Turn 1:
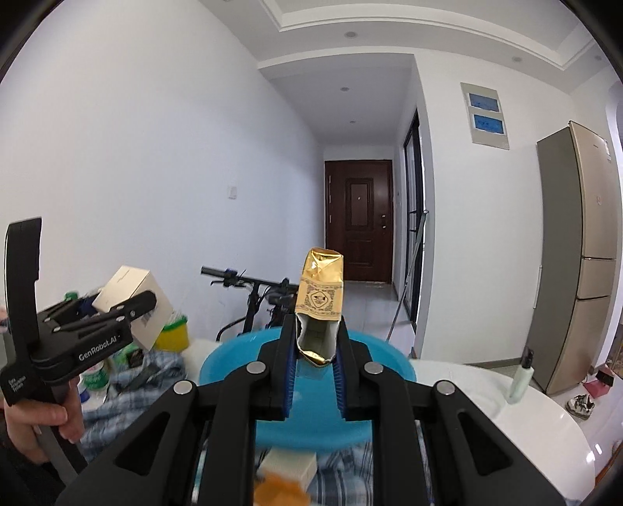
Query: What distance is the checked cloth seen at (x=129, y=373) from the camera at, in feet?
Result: 1.1 feet.
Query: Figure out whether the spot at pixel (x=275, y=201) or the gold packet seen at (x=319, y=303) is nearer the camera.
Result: The gold packet seen at (x=319, y=303).
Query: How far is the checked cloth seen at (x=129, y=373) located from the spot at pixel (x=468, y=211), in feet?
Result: 5.8 feet.
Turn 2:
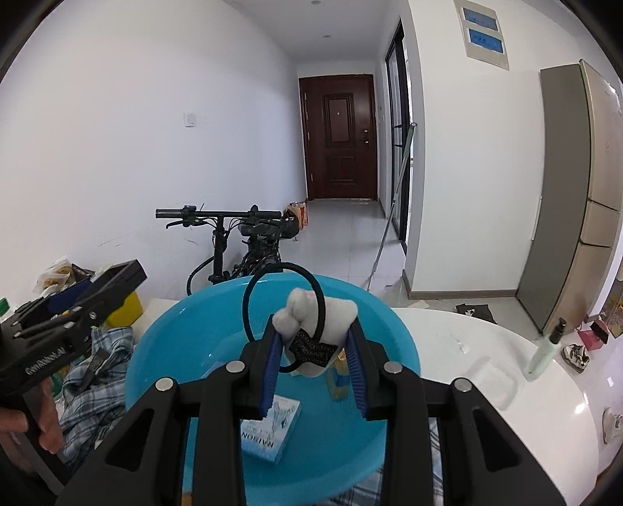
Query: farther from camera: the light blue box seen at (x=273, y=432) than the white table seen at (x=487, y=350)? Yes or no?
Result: No.
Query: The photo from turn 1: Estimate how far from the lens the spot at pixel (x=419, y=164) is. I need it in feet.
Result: 7.2 feet.
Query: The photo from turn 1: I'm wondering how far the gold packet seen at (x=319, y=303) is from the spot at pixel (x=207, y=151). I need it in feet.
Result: 4.3 feet.
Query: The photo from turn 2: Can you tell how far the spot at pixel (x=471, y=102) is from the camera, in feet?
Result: 2.9 feet.
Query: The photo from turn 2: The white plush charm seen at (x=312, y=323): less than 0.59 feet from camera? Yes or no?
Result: Yes.
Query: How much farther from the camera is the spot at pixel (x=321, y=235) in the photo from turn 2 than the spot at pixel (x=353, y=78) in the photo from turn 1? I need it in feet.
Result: 3.4 feet.
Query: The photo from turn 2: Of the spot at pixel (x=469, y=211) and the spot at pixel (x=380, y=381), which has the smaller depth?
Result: The spot at pixel (x=380, y=381).
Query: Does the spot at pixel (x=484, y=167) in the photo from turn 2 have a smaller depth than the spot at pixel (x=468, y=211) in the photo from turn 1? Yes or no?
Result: Yes.
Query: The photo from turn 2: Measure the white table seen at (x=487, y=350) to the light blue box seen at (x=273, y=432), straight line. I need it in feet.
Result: 1.2 feet.
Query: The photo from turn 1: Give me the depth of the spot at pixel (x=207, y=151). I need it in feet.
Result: 3.7 feet.
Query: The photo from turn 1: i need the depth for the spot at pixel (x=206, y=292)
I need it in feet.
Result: 4.0 feet.
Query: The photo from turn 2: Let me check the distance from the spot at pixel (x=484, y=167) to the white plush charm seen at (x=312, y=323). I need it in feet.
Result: 5.0 feet.
